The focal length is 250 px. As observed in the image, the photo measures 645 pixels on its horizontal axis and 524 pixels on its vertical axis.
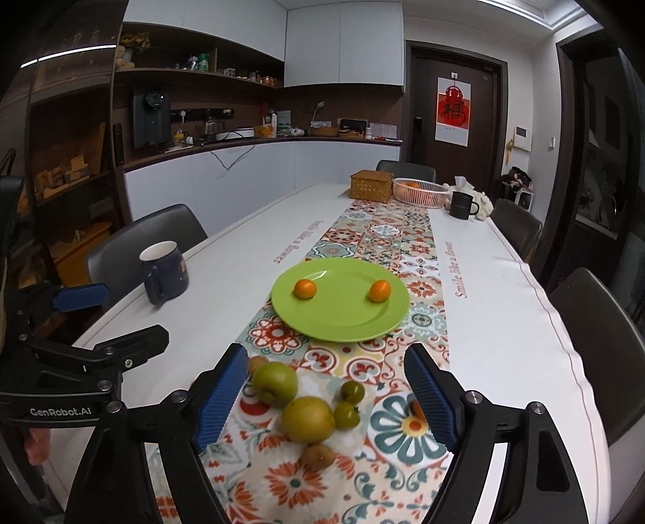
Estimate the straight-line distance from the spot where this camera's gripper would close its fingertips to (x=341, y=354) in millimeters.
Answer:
192

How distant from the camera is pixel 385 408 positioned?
240mm

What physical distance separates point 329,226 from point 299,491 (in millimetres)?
627

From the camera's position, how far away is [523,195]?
1.50 meters

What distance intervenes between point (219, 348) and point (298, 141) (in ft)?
6.65

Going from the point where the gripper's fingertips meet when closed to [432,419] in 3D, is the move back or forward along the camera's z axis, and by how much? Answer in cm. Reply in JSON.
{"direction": "back", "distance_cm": 5.1}

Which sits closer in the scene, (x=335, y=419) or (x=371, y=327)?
(x=335, y=419)

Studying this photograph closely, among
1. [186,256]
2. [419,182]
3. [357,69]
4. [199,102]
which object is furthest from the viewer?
[357,69]

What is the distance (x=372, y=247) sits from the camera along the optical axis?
579 mm

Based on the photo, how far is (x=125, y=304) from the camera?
14.37 inches

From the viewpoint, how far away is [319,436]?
187 millimetres

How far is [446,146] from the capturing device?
75.61 inches

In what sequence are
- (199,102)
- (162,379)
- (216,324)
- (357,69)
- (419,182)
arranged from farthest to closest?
(357,69) > (199,102) > (419,182) > (216,324) > (162,379)

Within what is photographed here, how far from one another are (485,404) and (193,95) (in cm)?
196.9

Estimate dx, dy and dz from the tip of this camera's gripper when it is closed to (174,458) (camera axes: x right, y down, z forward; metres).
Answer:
(-0.043, 0.014, -0.084)

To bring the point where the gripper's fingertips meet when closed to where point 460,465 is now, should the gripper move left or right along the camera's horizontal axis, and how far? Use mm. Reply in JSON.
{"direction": "right", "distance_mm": 35}

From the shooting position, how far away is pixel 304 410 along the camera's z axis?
0.19 m

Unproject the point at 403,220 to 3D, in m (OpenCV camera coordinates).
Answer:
(0.249, -0.183, 0.764)

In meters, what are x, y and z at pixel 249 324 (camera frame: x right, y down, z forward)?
(-0.113, 0.069, 0.350)

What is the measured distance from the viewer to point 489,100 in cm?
151.5

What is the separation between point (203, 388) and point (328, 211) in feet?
2.60

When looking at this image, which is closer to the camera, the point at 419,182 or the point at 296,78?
the point at 419,182

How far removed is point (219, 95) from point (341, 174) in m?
1.22

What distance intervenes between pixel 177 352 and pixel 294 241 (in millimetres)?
388

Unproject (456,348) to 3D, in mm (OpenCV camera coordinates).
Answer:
(187, 101, 311)

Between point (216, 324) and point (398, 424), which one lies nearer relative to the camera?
point (398, 424)

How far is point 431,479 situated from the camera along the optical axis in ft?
0.54
